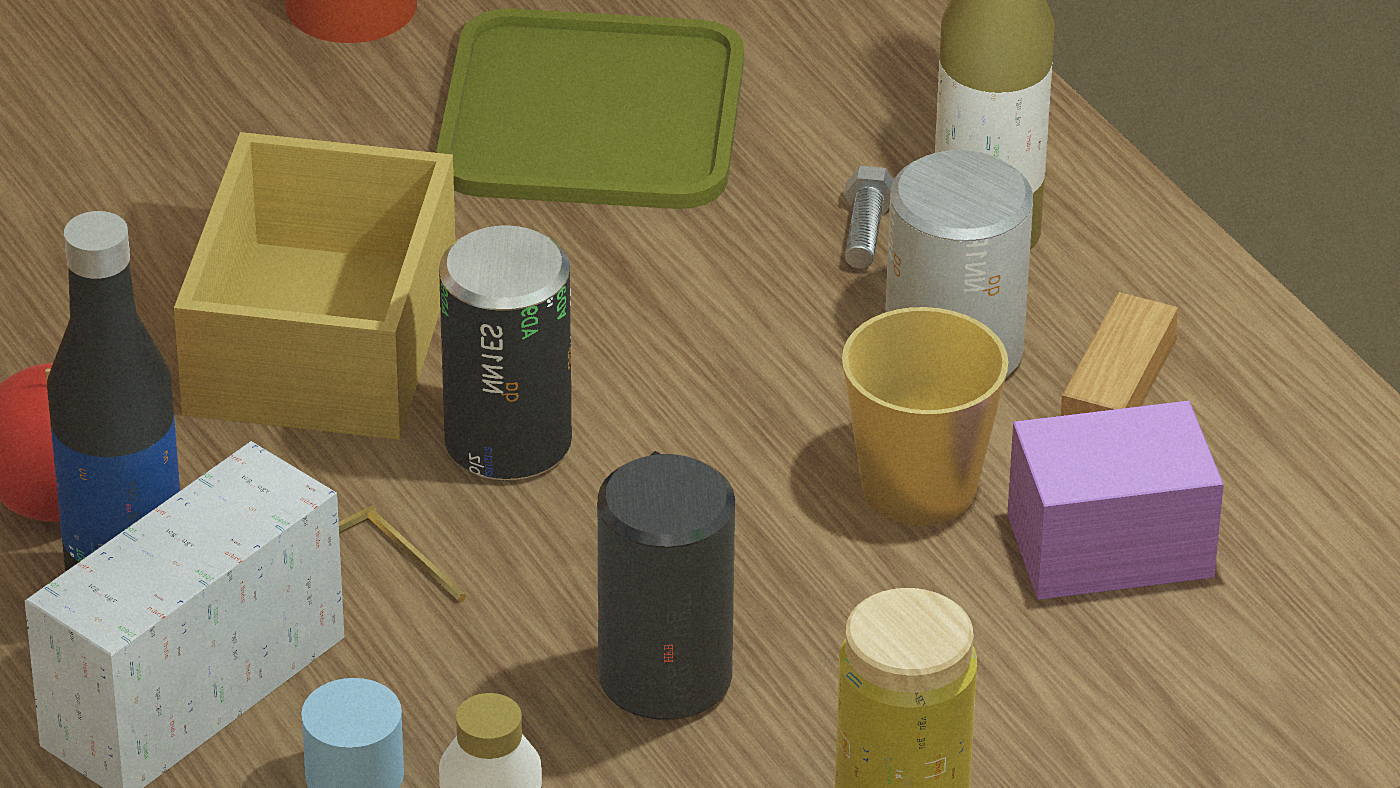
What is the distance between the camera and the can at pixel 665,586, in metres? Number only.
2.43
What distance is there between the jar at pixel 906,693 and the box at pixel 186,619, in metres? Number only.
0.35
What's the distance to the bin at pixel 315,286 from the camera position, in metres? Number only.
2.74
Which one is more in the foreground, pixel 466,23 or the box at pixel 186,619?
box at pixel 186,619
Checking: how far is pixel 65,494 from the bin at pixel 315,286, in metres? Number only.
0.29
